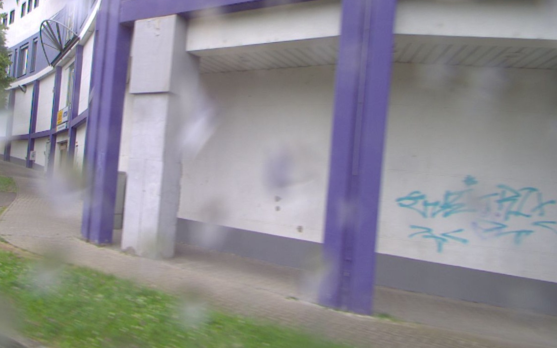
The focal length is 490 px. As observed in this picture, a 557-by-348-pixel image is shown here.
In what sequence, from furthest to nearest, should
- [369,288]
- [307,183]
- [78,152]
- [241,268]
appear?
[78,152], [307,183], [241,268], [369,288]

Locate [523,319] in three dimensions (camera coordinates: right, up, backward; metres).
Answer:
(3.59, -2.09, -7.70)

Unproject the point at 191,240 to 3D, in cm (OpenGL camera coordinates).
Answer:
(-189, -139, -1038)

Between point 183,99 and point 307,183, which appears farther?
point 307,183

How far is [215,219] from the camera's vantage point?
1019 cm

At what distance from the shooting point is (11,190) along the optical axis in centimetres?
2189

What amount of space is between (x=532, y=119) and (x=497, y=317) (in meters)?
3.25

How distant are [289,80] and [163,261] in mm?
4130

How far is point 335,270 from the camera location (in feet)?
21.9

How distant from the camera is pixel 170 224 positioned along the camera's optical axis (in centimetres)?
842

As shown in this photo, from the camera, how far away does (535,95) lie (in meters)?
8.74

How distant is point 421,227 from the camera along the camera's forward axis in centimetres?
873

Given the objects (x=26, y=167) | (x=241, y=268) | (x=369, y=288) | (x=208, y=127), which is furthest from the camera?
(x=26, y=167)

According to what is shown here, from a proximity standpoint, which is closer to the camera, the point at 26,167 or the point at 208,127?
the point at 208,127

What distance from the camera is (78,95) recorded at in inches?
1107

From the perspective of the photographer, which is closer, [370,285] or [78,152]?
[370,285]

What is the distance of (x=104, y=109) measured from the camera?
8.90 m

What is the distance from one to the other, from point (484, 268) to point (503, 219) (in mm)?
836

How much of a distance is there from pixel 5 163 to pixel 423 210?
145ft

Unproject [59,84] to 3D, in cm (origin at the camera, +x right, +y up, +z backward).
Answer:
(-1587, 626, -3401)

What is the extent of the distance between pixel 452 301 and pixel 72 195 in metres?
19.5

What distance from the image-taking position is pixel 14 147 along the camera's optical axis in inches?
1713

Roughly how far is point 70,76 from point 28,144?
34.7 ft
